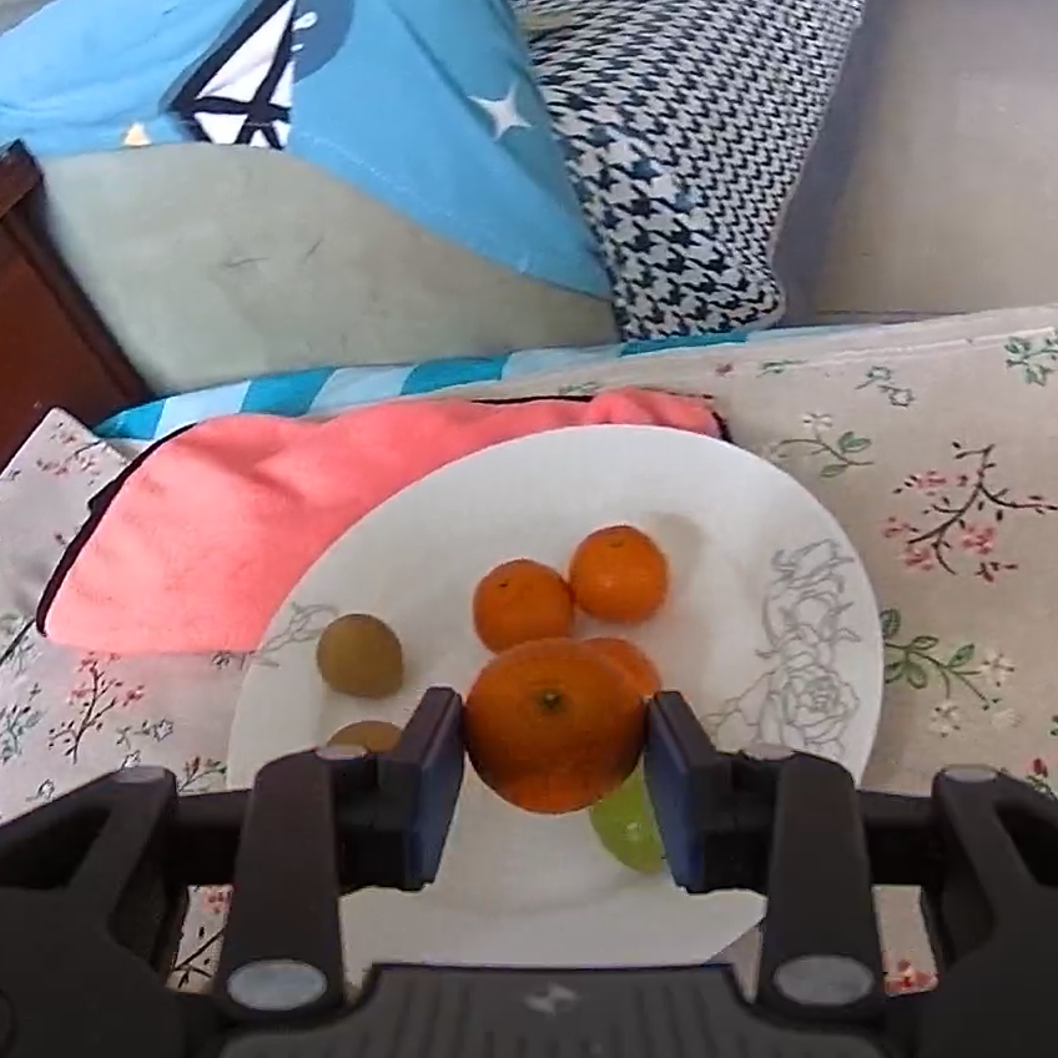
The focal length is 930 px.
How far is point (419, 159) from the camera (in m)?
0.373
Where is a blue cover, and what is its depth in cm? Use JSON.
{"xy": [322, 18], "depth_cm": 33.5}
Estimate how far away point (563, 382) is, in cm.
39.7
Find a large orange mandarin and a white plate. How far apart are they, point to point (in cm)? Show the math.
Large orange mandarin: at (550, 721), depth: about 13.2 cm
White plate: at (765, 636), depth: about 26.4 cm
Offset across the image: about 6.4 cm
Depth offset = 26.4 - 13.2 = 13.2 cm
Distance = sqrt(offset across the image^2 + depth offset^2) = sqrt(6.4^2 + 13.2^2) = 14.7 cm
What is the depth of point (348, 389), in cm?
46.8
